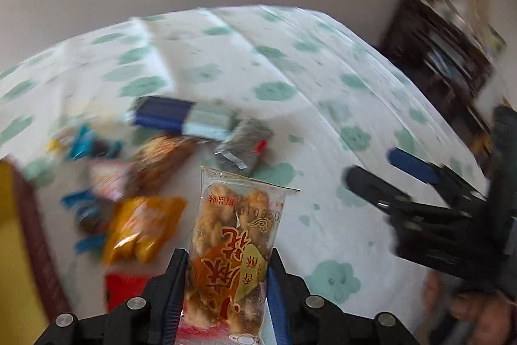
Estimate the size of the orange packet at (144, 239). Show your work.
Actual size ≈ 5.5 cm
Endpoints: (144, 196), (144, 264)
Apparent size = 264 − 196 = 68 px
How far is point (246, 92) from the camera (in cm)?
31.9
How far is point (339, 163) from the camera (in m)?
0.278
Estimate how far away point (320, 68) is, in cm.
38.3
